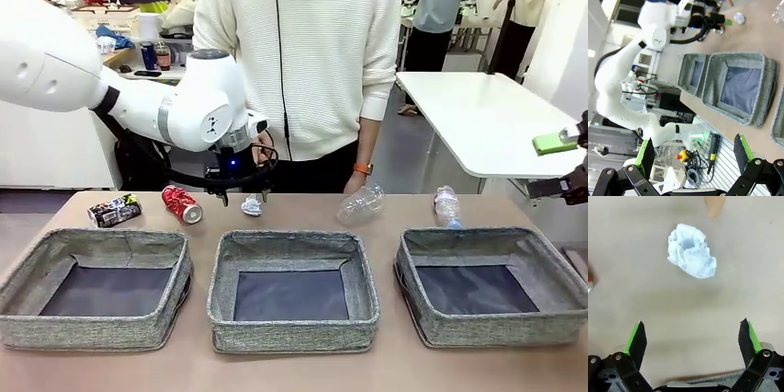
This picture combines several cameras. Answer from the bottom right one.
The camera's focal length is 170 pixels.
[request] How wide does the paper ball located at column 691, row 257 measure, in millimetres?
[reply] 62
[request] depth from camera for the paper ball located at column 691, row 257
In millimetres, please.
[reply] 173
